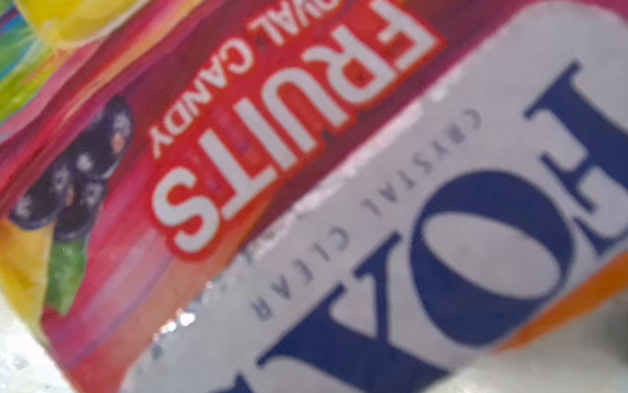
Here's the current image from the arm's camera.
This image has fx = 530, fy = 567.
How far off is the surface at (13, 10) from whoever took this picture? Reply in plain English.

The depth at the surface at (13, 10) is 0.09 meters.

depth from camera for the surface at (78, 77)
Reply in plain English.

The distance between the camera and the surface at (78, 77) comes out to 0.08 meters.

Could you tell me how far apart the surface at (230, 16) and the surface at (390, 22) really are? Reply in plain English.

The segment joining the surface at (230, 16) and the surface at (390, 22) has a length of 0.02 meters.

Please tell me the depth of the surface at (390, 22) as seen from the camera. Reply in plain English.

The camera is separated from the surface at (390, 22) by 0.07 meters.

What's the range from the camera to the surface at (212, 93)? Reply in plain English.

Judging by eye, the surface at (212, 93) is 0.08 meters from the camera.

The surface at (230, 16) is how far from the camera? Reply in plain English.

The camera is separated from the surface at (230, 16) by 0.08 meters.

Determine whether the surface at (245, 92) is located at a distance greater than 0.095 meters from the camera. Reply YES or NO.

NO

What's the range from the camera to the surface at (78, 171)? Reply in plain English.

The surface at (78, 171) appears at a camera distance of 0.08 meters.

